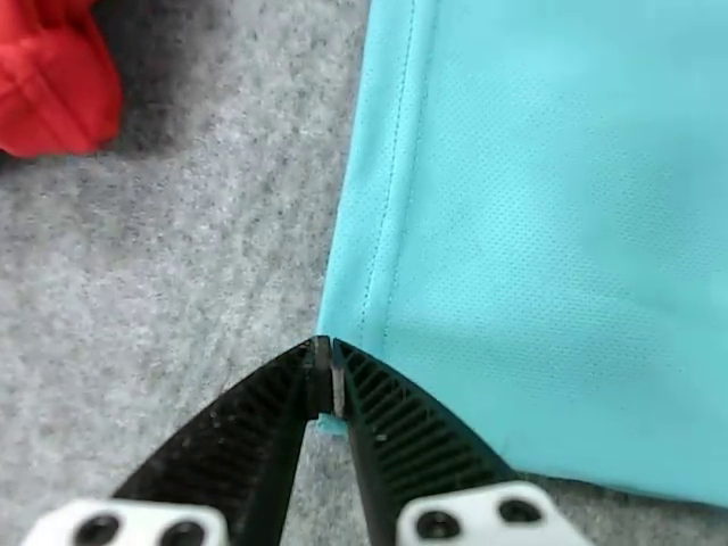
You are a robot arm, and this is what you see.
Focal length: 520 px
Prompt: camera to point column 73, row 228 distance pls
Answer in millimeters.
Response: about 151 mm

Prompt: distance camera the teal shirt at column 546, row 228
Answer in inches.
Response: about 5.5 in

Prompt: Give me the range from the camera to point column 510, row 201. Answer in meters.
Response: about 0.140 m

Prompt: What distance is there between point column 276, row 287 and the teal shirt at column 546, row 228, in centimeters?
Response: about 7.6 cm

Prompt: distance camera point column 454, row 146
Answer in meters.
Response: about 0.142 m

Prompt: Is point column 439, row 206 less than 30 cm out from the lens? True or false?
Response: true

